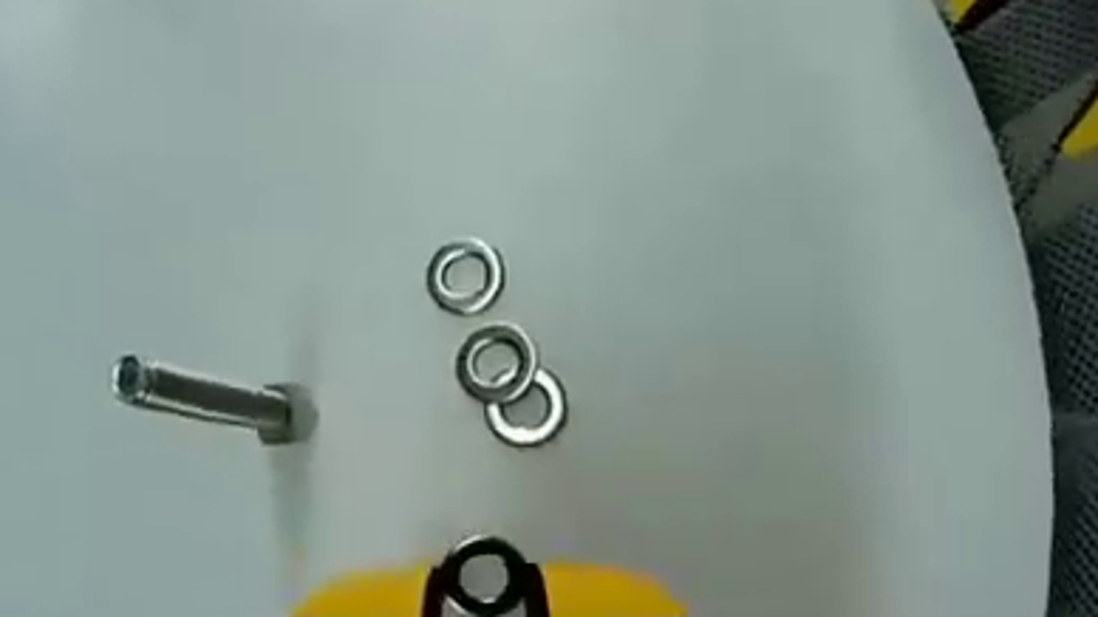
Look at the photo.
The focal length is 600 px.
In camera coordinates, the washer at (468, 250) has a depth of 15.4 cm.
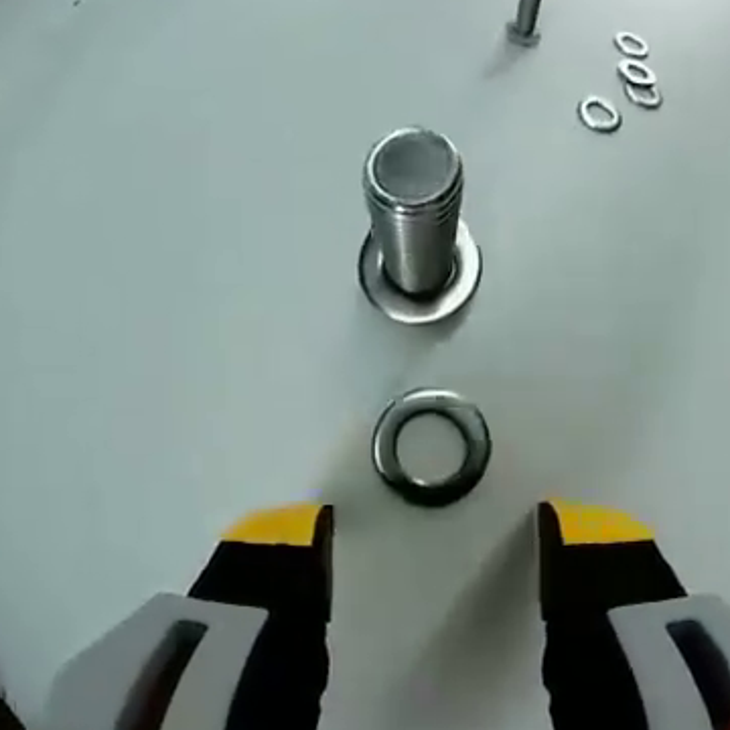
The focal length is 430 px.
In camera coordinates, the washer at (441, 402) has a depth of 13.2 cm.
